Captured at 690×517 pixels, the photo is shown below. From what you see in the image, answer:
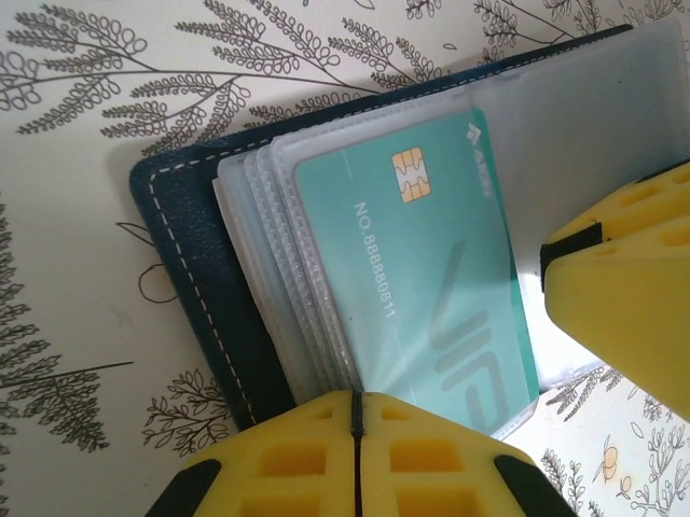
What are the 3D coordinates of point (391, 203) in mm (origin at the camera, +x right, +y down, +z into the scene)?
(9, -12, 92)

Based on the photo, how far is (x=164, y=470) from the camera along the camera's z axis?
0.084m

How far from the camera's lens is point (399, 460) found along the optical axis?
71mm

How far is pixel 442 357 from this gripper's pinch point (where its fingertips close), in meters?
0.025

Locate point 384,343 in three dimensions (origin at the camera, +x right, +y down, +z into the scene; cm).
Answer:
(0.8, 1.9, 9.4)

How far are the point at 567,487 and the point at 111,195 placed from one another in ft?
0.584

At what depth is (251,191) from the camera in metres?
0.079

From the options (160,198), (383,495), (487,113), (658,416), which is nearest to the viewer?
(383,495)

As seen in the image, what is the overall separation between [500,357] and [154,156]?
0.320ft

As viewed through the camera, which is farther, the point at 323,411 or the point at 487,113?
the point at 487,113

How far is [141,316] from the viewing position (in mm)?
81

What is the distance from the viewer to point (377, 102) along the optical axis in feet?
0.339

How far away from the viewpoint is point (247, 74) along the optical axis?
8.9 centimetres

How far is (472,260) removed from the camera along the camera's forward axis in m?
0.106

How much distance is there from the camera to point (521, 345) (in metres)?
0.118

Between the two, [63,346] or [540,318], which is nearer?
[63,346]

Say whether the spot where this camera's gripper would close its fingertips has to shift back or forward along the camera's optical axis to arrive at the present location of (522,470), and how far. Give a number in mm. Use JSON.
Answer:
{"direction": "back", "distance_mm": 34}

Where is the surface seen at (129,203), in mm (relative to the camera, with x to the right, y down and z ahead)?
(-41, -11, 79)

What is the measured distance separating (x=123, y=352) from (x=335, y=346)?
0.041m

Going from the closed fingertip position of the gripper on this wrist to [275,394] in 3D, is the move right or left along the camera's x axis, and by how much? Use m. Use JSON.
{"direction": "left", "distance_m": 0.017}

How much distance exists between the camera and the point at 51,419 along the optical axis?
2.92 inches

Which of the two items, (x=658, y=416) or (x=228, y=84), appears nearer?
(x=228, y=84)

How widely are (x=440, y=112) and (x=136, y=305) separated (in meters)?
0.078

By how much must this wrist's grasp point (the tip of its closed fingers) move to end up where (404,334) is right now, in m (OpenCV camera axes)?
(0.011, -0.017, 0.003)

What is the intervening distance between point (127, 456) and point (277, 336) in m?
0.037

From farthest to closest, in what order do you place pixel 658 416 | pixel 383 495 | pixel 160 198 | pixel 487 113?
pixel 658 416 > pixel 487 113 > pixel 160 198 > pixel 383 495

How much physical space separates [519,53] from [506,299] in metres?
0.079
